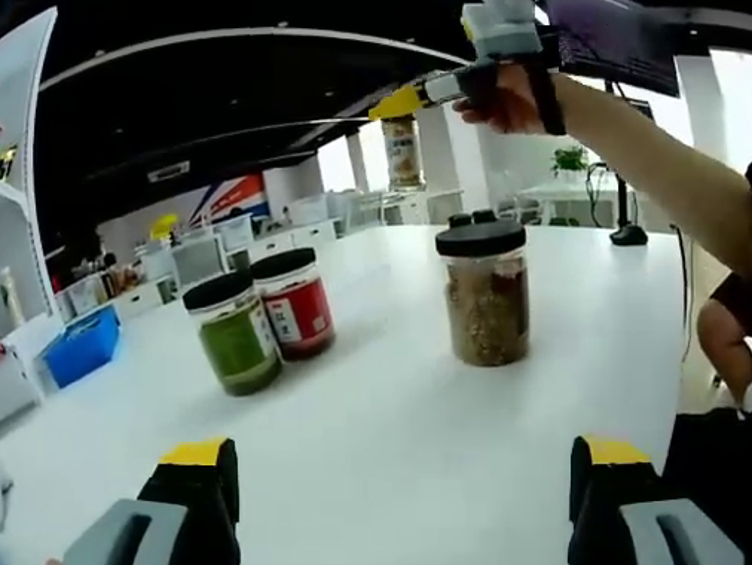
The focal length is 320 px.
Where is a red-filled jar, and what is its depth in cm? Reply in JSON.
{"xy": [289, 280], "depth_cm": 33.4}
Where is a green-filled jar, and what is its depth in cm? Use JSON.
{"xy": [238, 342], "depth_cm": 29.0}
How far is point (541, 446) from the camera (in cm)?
18.2
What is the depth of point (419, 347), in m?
0.348
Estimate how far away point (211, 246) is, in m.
2.009
